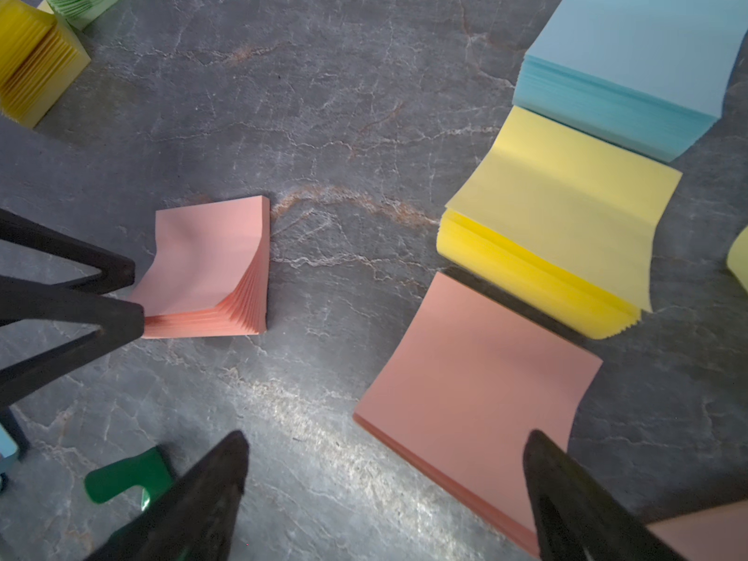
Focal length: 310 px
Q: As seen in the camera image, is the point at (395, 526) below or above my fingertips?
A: Below.
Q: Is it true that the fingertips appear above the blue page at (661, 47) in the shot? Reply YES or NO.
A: NO.
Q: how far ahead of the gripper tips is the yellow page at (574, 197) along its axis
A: 79 mm.
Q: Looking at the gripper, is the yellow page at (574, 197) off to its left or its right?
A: Right.
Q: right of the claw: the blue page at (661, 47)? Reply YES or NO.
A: YES.
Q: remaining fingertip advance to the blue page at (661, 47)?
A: 101 mm.
